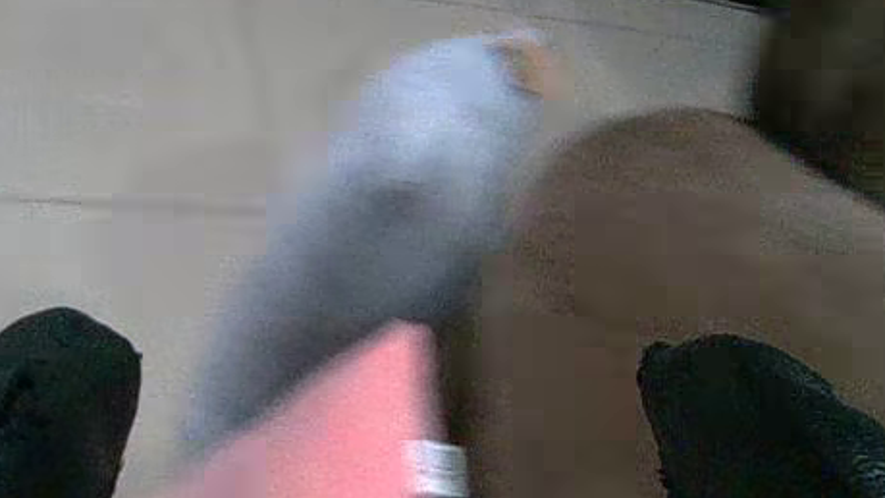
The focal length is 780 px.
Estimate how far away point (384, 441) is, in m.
0.38
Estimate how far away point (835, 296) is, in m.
0.39
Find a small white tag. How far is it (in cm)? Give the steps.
Position in the image: (438, 470)
Edge pixels: (415, 472), (466, 467)
Span in pixels = √((466 - 415)² + (472 - 467)²) = 51 px
Physical span ≈ 2.5 cm
Distance from the camera = focal length × physical span / span in pixels = 780 × 2.5 / 51 = 38.2 cm
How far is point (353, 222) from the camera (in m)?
0.43
